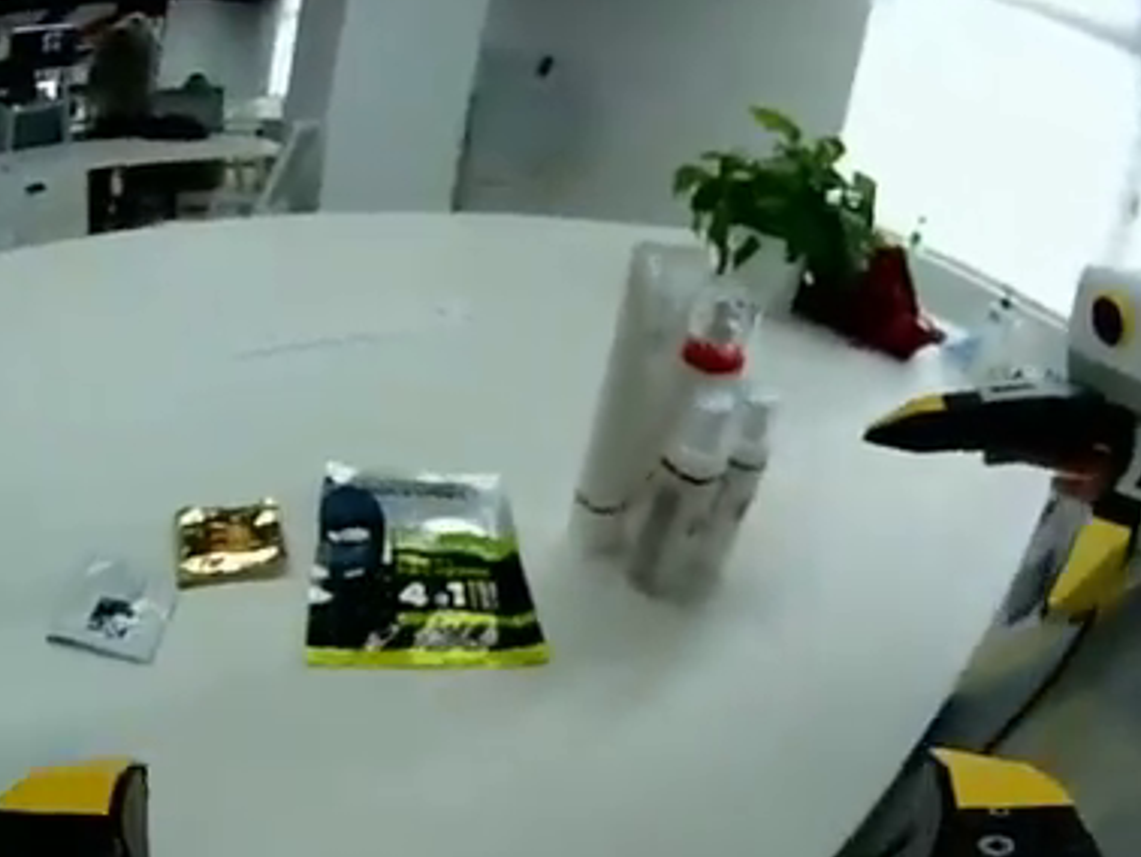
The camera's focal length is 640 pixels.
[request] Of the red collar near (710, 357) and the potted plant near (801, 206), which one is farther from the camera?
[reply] The potted plant
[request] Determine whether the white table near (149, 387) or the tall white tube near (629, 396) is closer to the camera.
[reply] The tall white tube
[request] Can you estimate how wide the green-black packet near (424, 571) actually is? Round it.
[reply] About 0.12 metres
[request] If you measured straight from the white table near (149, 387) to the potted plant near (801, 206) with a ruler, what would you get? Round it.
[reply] About 0.96 metres
